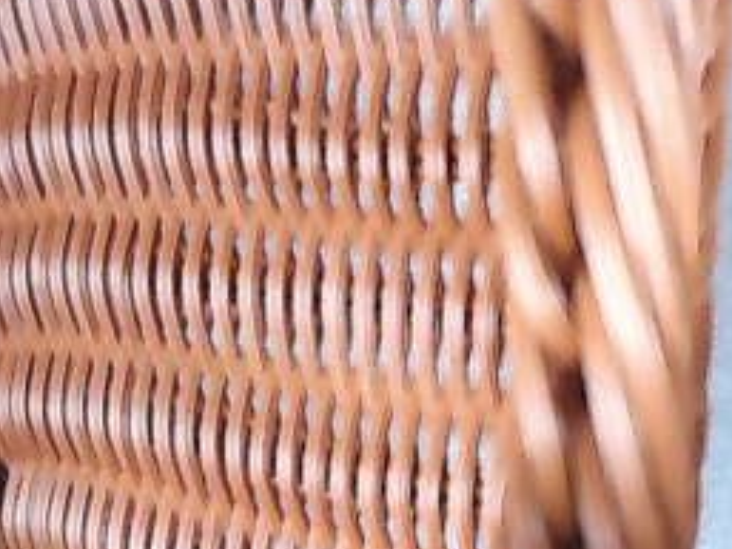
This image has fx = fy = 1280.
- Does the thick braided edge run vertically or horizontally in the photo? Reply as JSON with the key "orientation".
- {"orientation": "vertical"}
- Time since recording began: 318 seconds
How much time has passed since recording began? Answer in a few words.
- 318 seconds
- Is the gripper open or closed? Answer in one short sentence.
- It can't be determined, because no gripper is clearly visible in the photo.
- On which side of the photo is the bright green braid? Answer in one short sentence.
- The braid is on the right side, but it is orange-brown rather than bright green.
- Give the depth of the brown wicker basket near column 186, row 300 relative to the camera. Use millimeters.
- 216 millimeters
